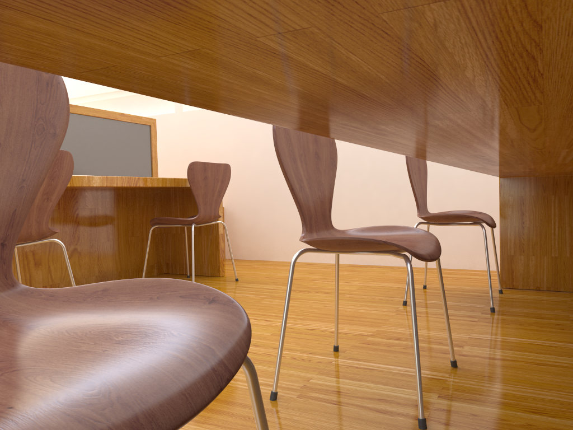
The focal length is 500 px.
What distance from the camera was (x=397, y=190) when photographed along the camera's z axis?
10.9 feet

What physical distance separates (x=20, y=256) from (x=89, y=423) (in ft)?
7.78

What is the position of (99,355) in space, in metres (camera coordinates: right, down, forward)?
(-0.16, 0.12, 0.43)

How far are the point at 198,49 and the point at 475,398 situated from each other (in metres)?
1.21

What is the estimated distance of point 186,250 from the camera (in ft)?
9.98

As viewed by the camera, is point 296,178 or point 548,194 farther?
point 548,194

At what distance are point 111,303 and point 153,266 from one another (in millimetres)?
2695

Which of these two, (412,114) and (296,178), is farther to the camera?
(296,178)

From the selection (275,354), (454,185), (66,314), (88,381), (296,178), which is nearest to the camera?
(88,381)

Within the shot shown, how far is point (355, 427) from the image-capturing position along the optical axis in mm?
1057

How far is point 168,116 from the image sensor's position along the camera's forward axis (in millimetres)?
4183

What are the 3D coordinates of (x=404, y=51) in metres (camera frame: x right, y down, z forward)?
(0.05, -0.07, 0.21)

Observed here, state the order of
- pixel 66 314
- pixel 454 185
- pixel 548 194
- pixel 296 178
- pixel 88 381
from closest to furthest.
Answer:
pixel 88 381 → pixel 66 314 → pixel 296 178 → pixel 548 194 → pixel 454 185

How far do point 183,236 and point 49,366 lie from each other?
284 centimetres

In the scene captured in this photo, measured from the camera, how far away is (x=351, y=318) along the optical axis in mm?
1982

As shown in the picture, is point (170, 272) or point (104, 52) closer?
point (104, 52)

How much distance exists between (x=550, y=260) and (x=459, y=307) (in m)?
0.62

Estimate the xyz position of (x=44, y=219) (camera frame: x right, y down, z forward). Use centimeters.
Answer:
(-87, 2, 179)

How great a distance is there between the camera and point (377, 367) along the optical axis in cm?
142

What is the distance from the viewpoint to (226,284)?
2.83m

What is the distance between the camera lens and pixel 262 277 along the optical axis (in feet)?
9.93

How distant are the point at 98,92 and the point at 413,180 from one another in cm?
339

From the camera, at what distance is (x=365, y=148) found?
3.40m
